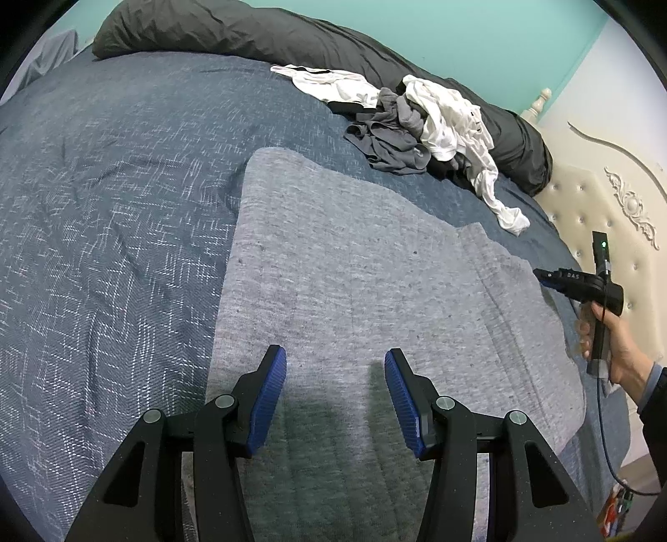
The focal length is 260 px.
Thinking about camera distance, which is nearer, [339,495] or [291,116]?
[339,495]

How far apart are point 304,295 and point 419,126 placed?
0.421m

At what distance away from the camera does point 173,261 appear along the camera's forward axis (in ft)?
0.420

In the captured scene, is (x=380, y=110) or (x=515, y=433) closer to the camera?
(x=515, y=433)

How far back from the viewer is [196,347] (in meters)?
0.113

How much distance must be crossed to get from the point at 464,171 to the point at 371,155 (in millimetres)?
301

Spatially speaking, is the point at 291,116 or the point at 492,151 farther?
the point at 492,151

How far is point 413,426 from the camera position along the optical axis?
0.070 meters

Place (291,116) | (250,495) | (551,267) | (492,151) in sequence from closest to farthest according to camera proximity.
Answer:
(250,495), (291,116), (551,267), (492,151)

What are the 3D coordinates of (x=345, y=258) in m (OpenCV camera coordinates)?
(0.008, -0.016, 0.174)

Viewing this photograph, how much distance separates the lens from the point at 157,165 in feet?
0.521

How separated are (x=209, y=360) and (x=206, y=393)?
2.0cm

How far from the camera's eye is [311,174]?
19.8 cm

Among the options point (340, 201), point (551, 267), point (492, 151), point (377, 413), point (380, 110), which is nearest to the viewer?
point (377, 413)

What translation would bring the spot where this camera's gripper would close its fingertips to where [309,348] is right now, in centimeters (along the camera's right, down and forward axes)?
(-1.3, 0.0, 0.2)

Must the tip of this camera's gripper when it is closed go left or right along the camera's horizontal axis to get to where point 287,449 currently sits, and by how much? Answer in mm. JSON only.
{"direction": "left", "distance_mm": 22}

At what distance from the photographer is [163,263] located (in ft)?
0.408

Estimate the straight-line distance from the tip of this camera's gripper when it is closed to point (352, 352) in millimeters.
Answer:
17

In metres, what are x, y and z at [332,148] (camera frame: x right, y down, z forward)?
(-0.003, -0.177, 0.306)

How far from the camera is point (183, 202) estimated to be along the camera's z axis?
0.153 meters

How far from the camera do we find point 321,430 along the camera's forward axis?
11.0 cm

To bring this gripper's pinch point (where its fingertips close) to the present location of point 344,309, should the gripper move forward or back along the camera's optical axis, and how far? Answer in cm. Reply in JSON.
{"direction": "forward", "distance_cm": 2.4}

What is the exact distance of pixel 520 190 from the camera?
0.806m

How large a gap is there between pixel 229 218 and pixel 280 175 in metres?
0.051

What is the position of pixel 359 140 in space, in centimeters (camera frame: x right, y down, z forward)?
(4.0, -22.2, 35.6)

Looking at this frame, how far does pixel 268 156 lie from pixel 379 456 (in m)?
0.221

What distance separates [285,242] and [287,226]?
0.013m
